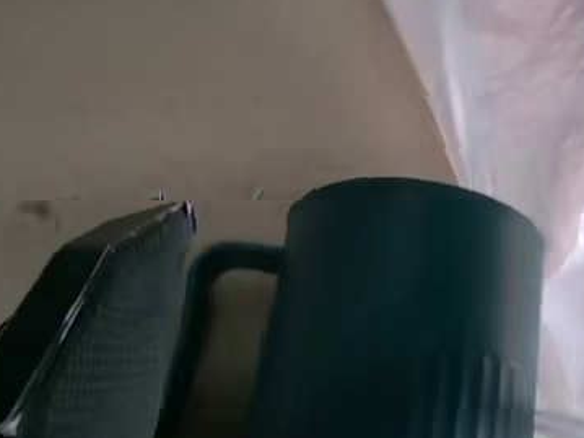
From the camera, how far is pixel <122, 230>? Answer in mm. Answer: 85mm
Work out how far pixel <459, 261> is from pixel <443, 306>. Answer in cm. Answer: 1.3cm
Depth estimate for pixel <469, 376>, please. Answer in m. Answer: 0.140m
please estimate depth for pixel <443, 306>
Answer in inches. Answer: 5.7in
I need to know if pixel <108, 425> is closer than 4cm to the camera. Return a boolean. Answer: False
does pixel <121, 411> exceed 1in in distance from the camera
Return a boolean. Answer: True
